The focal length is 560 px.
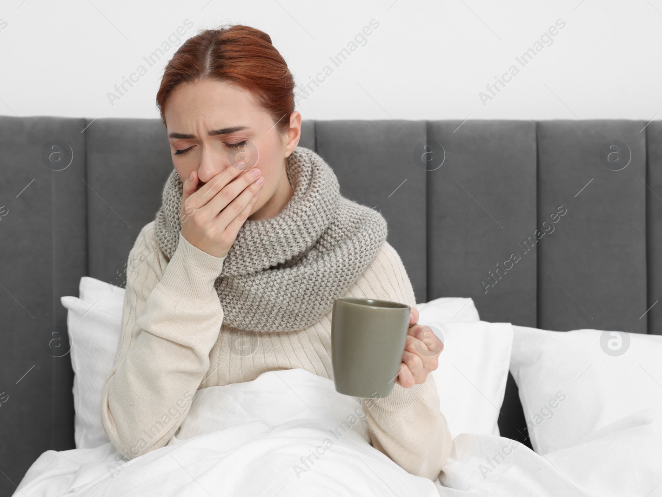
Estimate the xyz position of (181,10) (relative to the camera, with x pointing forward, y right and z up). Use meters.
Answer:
(1.43, -0.38, 0.61)

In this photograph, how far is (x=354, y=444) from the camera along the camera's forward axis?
857 millimetres

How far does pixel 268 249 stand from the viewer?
1.01 m

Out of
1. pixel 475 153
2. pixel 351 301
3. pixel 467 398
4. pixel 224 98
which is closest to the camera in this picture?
pixel 351 301

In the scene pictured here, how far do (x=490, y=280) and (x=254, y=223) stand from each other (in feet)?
2.24

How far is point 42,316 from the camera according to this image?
1.36m

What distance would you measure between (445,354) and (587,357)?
307 millimetres

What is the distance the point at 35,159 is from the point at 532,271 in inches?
49.3

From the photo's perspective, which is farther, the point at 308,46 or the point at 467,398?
the point at 308,46

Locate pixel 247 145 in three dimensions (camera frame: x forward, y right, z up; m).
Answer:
(0.93, -0.14, 0.17)

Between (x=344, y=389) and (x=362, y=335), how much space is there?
86 mm

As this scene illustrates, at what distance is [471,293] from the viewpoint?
141 centimetres

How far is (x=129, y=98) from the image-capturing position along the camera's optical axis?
57.1 inches

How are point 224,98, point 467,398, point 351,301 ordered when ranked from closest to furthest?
point 351,301 < point 224,98 < point 467,398

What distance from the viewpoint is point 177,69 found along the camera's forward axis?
0.95 metres

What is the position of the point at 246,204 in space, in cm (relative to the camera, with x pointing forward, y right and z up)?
(93, -14, 7)

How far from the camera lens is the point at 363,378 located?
0.71m

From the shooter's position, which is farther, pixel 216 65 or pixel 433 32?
pixel 433 32

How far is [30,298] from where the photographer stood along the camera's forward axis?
1348 mm

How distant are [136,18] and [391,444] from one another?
1.20 meters

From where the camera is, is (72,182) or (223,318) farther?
(72,182)

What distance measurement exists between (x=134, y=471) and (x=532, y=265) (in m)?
1.05

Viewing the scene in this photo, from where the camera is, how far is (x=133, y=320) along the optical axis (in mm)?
1032
